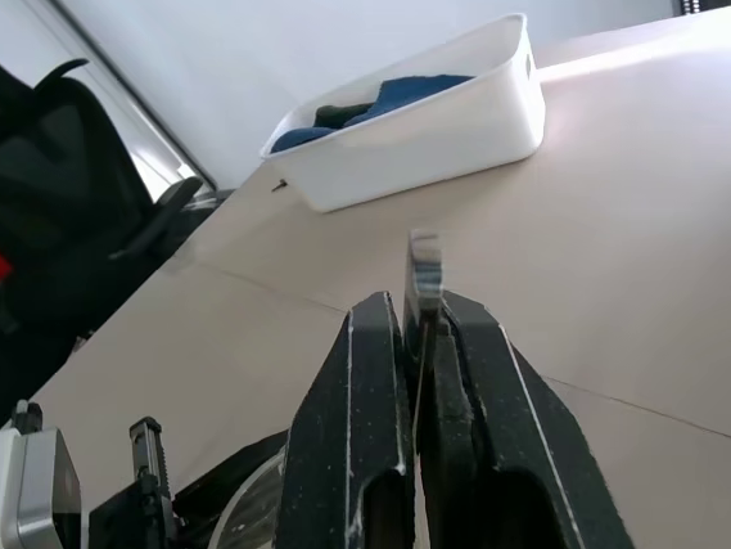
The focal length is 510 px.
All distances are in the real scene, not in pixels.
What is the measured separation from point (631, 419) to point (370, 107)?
34.7 centimetres

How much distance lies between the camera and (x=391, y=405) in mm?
62

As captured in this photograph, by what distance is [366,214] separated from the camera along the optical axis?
493mm

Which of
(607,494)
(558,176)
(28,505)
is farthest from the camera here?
(558,176)

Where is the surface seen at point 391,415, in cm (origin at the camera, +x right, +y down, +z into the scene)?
(0.3, 1.7, 6.1)

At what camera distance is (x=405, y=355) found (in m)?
0.072

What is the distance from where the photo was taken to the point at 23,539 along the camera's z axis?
0.129 m

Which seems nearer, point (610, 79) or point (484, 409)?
point (484, 409)

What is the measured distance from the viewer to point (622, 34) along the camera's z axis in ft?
1.613

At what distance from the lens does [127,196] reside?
998mm

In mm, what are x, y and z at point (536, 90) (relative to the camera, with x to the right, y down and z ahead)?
(143, -154, 425)

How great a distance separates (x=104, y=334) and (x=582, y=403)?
582 millimetres

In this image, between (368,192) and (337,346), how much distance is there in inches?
16.61

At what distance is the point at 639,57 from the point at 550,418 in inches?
19.20

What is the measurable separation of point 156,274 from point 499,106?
1.699 ft

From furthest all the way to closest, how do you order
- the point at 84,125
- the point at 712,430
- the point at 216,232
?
1. the point at 84,125
2. the point at 216,232
3. the point at 712,430

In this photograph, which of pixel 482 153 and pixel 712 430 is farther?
pixel 482 153

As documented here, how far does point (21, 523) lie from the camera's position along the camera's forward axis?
0.130 meters

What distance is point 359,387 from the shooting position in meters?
0.065

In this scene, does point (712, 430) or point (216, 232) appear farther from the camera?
point (216, 232)

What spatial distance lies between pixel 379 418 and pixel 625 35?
1.817 feet

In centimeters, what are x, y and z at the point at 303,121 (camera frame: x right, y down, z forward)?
(-6.7, -16.6, 54.7)

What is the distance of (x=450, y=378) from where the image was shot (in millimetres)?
67
